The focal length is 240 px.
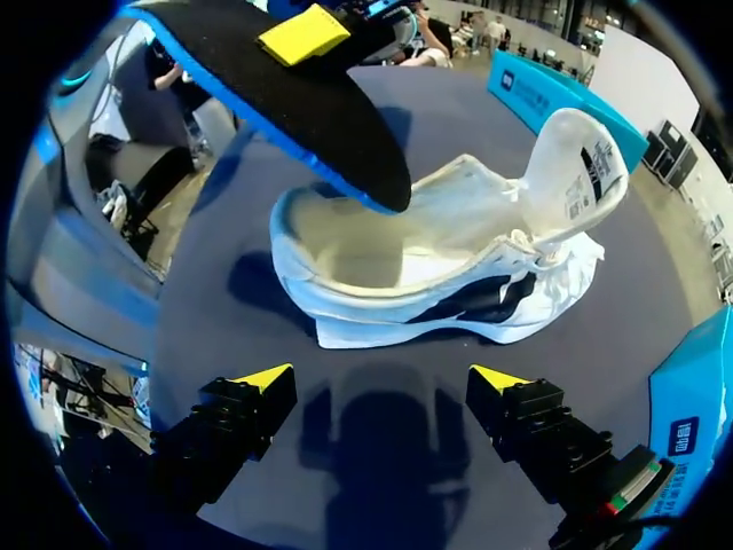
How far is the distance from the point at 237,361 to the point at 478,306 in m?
0.210

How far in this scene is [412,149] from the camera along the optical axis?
0.314 metres

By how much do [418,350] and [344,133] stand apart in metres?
0.167

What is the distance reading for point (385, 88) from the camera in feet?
1.465

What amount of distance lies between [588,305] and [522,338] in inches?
4.33

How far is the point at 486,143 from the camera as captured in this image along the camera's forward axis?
327mm

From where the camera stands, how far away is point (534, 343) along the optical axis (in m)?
0.190

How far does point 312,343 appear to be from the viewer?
19.8cm

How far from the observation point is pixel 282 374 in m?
0.091

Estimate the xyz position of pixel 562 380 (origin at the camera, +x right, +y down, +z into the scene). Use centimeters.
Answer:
(17.5, 9.6, 17.0)

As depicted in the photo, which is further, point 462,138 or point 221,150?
point 221,150

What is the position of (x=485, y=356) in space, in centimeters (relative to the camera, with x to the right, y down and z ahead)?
(8.9, 6.5, 18.8)

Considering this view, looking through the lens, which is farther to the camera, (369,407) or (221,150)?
(221,150)

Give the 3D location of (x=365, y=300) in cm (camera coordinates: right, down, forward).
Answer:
(-0.9, 1.0, 12.8)

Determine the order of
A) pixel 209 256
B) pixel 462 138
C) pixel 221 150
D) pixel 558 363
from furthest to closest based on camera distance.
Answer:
pixel 221 150 → pixel 462 138 → pixel 209 256 → pixel 558 363

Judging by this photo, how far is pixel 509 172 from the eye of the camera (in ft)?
0.965

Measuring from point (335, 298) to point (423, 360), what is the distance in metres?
0.100

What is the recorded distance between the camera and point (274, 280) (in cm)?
22.5

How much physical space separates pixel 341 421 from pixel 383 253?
0.140m

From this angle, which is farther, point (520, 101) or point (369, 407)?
point (520, 101)

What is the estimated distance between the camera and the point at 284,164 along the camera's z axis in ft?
1.015

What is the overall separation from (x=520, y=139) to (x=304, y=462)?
56.8cm

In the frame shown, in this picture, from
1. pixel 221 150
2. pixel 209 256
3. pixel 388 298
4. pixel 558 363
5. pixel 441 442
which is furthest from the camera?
pixel 221 150
